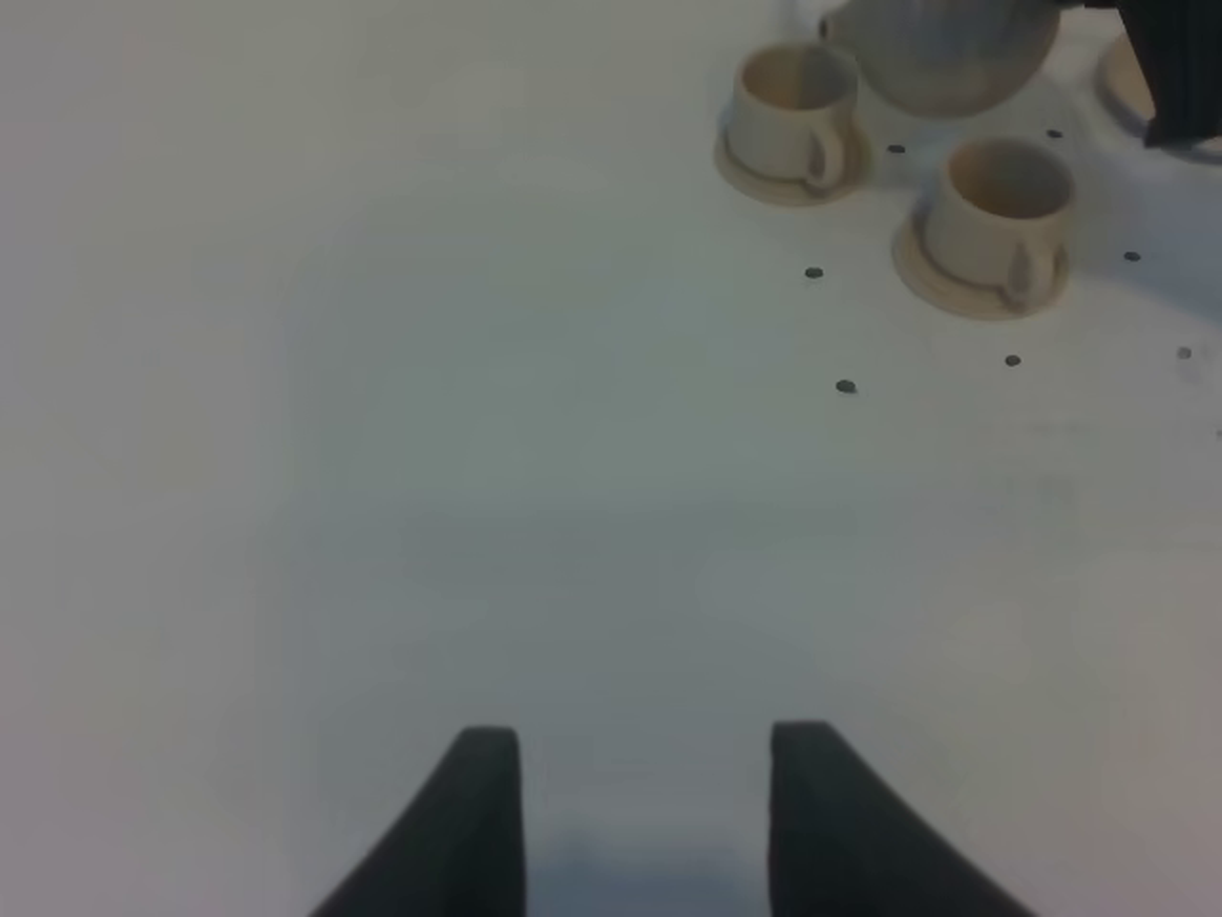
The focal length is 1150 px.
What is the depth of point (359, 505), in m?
0.387
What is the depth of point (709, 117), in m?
0.506
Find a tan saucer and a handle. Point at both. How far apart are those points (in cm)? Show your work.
Tan saucer: pixel (969, 300), depth ≈ 44.1 cm
Handle: pixel (825, 161), depth ≈ 46.9 cm
Difference across the image ≈ 7.8 cm
Depth difference = 46.9 - 44.1 = 2.8 cm
Total distance = √(difference across the image² + depth difference²) = √(7.8² + 2.8²) = 8.3 cm
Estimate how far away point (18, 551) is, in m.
0.376
